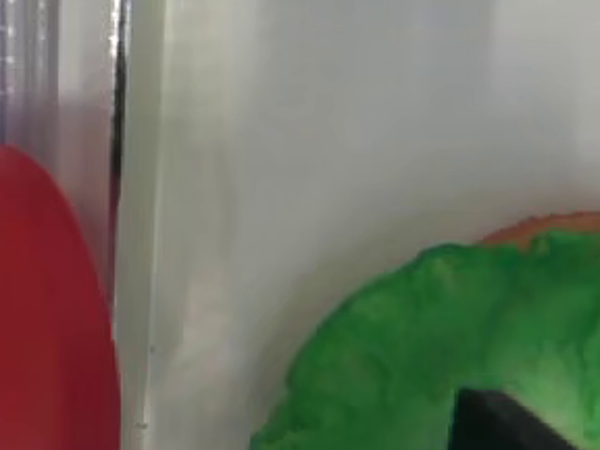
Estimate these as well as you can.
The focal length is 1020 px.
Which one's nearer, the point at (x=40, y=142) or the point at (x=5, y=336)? the point at (x=5, y=336)
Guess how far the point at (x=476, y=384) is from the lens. roughly 0.230 m
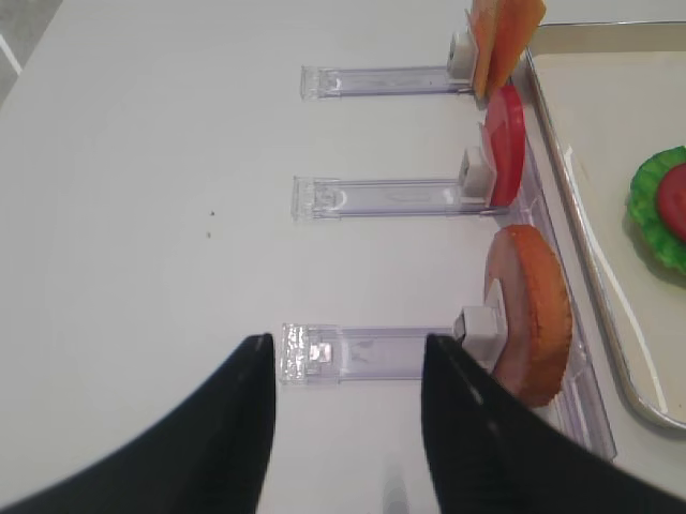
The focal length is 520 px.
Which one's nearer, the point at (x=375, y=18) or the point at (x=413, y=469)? the point at (x=413, y=469)
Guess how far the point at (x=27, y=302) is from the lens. roughly 0.358 m
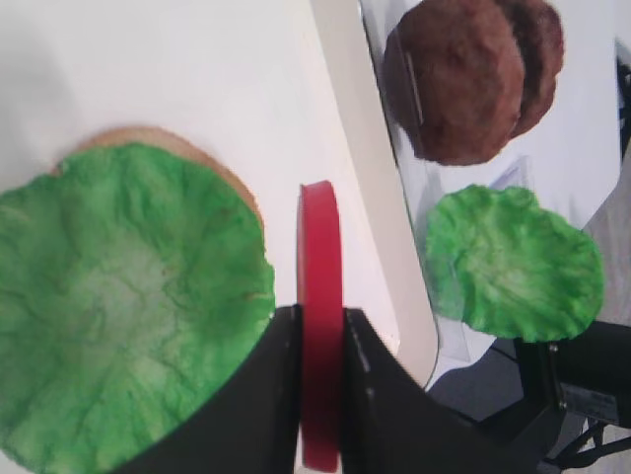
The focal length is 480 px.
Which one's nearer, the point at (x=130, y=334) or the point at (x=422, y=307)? the point at (x=130, y=334)
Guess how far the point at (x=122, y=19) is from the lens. roughly 0.188 m
